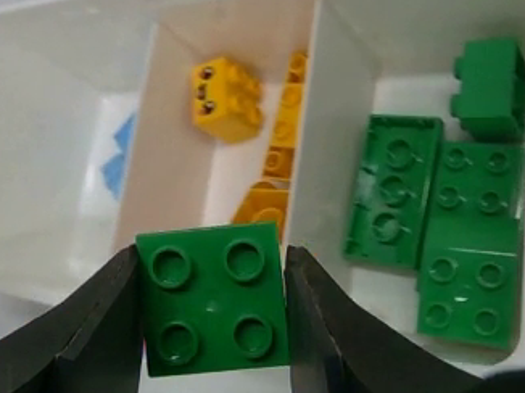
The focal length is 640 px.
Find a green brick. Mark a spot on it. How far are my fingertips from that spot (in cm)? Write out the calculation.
Where the fingertips would meet: at (217, 262), depth ≈ 14.9 cm
Green brick: at (213, 305), depth ≈ 13.7 cm
Forward = object depth - fingertip depth = 13.7 - 14.9 = -1.2 cm
Right of the fingertips ≈ -0.1 cm
Down from the fingertips ≈ 0.8 cm
Total distance = √(forward² + right² + down²) = √((-1.2)² + (-0.1)² + 0.8²) = 1.4 cm
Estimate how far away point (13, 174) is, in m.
0.354
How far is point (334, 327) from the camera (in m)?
0.095
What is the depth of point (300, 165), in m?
0.236
